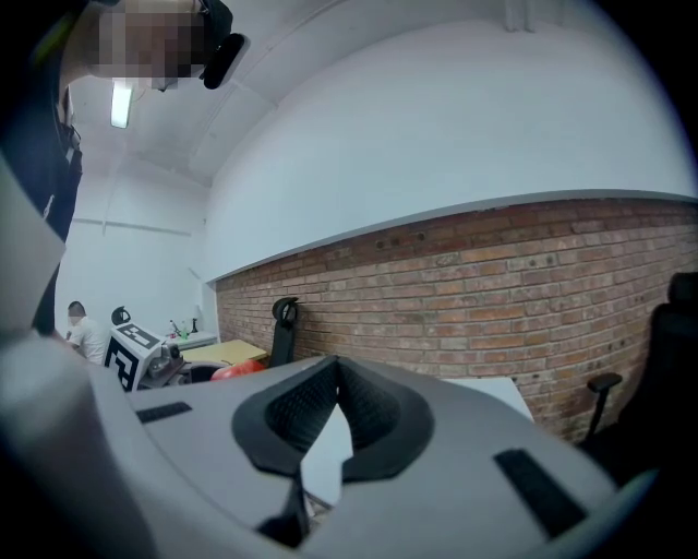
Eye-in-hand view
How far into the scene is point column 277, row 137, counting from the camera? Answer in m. 1.008
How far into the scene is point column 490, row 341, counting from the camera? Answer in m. 0.497
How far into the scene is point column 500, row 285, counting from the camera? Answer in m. 0.491
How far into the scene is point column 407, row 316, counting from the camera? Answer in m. 0.676
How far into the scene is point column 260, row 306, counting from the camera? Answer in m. 1.247
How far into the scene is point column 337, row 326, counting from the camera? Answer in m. 0.856
